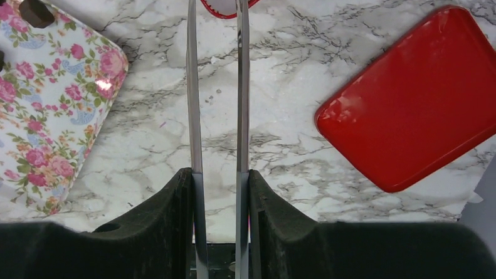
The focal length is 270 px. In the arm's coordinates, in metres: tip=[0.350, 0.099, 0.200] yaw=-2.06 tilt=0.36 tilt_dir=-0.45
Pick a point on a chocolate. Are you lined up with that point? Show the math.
Chocolate: pixel (35, 12)
Spot straight below the gripper: (230, 76)
Error right in the image ≈ -0.182 m
Error up in the image ≈ 0.072 m
Image right, in the arm's axes = (cos(yaw), sin(yaw)) = (cos(-2.06), sin(-2.06)) = (-0.470, -0.883)
Image up, in the arm's axes = (-sin(yaw), cos(yaw)) = (0.883, -0.470)
Move = error right * image right + error up * image up = -0.182 * (-0.470, -0.883) + 0.072 * (0.883, -0.470) = (0.149, 0.127) m
New position = tip + move = (0.350, 0.099) + (0.149, 0.127) = (0.499, 0.226) m
Length of the move = sqrt(0.149^2 + 0.127^2) = 0.196 m
Lined up (within 0.02 m)? 0.196 >= 0.02, so no
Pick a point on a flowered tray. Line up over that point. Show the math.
Flowered tray: pixel (37, 106)
Spot straight below the gripper: (230, 76)
Error right in the image ≈ -0.234 m
Error up in the image ≈ -0.033 m
Image right, in the arm's axes = (cos(yaw), sin(yaw)) = (cos(-2.06), sin(-2.06)) = (-0.470, -0.883)
Image up, in the arm's axes = (-sin(yaw), cos(yaw)) = (0.883, -0.470)
Move = error right * image right + error up * image up = -0.234 * (-0.470, -0.883) + (-0.033) * (0.883, -0.470) = (0.081, 0.222) m
New position = tip + move = (0.350, 0.099) + (0.081, 0.222) = (0.431, 0.321) m
Length of the move = sqrt(0.081^2 + 0.222^2) = 0.236 m
Lined up to begin with (within 0.02 m)? 0.236 >= 0.02, so no
